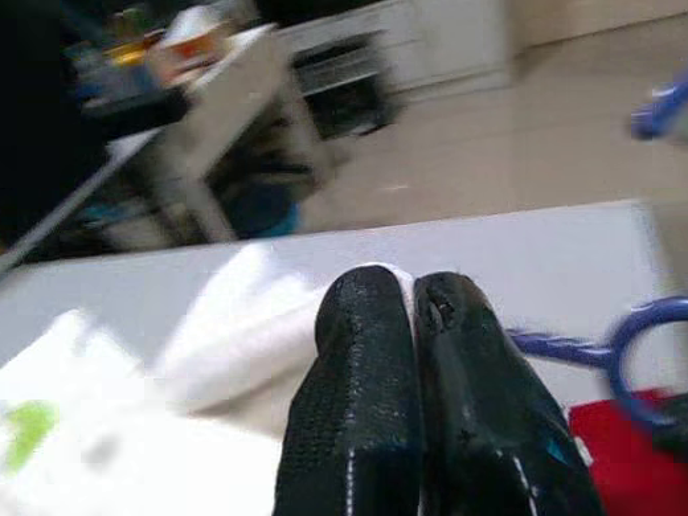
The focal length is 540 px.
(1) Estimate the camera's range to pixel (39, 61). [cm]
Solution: Roughly 86.5cm
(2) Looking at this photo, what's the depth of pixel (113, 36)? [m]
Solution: Roughly 1.048m
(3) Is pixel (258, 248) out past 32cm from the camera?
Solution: Yes
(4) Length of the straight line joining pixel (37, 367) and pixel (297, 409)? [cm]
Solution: Roughly 52.4cm
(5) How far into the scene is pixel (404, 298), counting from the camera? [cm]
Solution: Roughly 8.4cm
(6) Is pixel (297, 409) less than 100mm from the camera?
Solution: Yes
